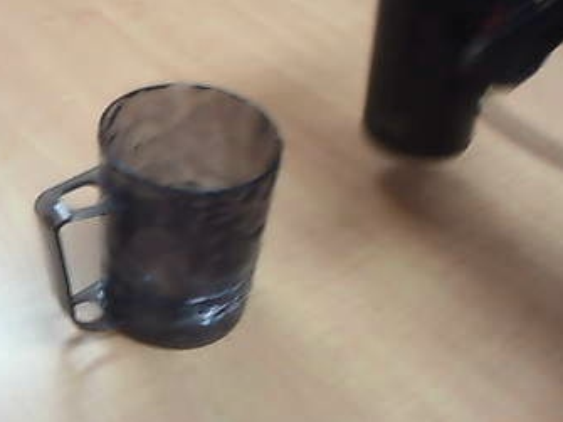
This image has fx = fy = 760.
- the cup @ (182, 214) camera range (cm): 29
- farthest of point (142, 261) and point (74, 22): point (74, 22)
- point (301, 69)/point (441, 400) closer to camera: point (441, 400)
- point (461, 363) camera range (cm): 37
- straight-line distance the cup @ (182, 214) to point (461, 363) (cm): 16
